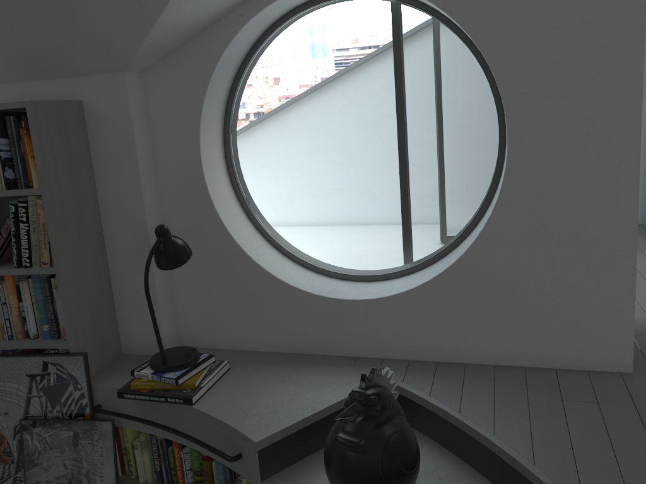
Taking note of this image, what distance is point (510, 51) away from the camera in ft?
7.53

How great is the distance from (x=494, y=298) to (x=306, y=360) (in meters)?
0.97

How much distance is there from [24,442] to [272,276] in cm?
145

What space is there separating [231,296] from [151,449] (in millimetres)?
827

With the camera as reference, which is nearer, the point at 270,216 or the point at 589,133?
the point at 589,133

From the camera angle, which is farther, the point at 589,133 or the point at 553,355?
the point at 553,355

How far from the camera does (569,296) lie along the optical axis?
2435 millimetres

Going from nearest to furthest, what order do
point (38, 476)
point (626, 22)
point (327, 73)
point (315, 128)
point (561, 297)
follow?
1. point (626, 22)
2. point (561, 297)
3. point (38, 476)
4. point (315, 128)
5. point (327, 73)

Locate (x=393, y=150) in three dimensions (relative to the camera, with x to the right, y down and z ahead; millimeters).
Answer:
(2859, -3049, 22728)

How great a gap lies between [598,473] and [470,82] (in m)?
48.3

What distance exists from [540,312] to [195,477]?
173cm

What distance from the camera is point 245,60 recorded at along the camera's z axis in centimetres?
291

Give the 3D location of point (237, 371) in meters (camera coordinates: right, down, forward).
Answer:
(-0.42, 0.72, 2.74)

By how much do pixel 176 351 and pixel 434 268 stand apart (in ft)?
4.32

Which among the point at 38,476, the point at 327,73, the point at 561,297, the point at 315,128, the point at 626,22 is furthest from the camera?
the point at 327,73

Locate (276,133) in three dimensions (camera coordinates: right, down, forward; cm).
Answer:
(-194, -378, 2310)

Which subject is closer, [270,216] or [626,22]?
[626,22]

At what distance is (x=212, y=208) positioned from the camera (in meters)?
2.86

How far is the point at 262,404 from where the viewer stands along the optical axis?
240 centimetres

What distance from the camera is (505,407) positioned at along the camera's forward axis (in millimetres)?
2234

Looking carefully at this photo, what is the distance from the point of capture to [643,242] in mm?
4450

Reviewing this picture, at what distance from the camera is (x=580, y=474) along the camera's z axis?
71.3 inches

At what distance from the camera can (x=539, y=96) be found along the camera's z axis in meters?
2.30
